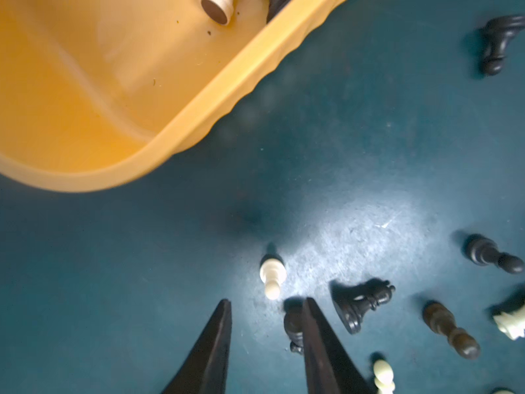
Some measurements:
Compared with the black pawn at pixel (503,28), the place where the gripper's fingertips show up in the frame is lower.
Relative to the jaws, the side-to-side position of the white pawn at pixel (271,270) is 0.004 m to the right.
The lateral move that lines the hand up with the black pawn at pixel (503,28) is 0.117 m to the right.
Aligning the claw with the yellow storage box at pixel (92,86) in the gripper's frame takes 0.097 m to the left and 0.082 m up.
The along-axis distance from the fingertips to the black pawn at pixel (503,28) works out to 0.068 m.
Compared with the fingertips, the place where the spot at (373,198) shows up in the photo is higher.
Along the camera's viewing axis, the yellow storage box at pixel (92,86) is 0.124 m out.
